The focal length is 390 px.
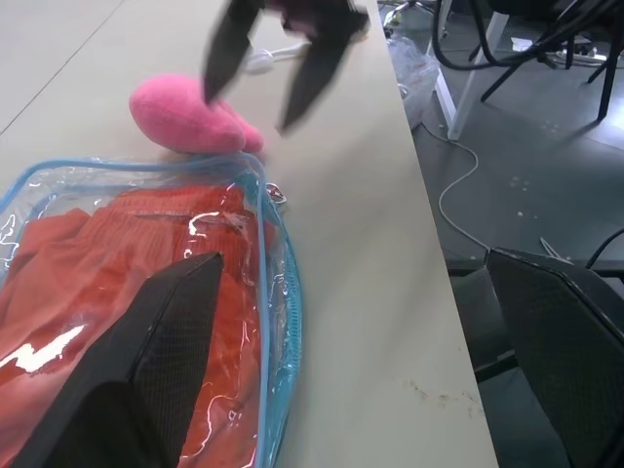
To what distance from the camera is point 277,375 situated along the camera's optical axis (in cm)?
20.3

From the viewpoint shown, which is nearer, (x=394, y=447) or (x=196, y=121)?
(x=394, y=447)

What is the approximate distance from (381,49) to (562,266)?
474 mm

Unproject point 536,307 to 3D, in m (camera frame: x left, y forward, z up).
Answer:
(-0.046, 0.079, -0.015)

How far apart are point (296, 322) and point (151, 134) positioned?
0.621ft

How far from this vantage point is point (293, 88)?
220mm

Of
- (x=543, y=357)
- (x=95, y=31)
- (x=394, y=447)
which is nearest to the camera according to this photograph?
(x=543, y=357)

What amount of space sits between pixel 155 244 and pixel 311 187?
0.434ft

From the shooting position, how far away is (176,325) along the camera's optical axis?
0.225 ft

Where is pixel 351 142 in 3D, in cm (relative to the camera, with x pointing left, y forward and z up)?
(-3.6, 35.9, 8.6)

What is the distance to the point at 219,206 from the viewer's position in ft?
0.855

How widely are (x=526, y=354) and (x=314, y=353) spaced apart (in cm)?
15.6

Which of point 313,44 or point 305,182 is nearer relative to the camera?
point 313,44

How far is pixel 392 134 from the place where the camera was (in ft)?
1.218

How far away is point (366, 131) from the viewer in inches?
14.67

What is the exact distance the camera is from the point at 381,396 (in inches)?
8.39

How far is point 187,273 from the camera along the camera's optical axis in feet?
0.255

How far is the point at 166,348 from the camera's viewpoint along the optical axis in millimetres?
64

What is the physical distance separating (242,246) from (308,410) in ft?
0.341

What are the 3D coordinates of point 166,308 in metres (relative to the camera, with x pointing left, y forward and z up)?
(0.025, 0.066, -0.013)

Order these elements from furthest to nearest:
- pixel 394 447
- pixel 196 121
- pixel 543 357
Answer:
1. pixel 196 121
2. pixel 394 447
3. pixel 543 357

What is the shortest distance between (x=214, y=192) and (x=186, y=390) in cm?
21.1

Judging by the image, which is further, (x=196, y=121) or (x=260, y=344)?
(x=196, y=121)
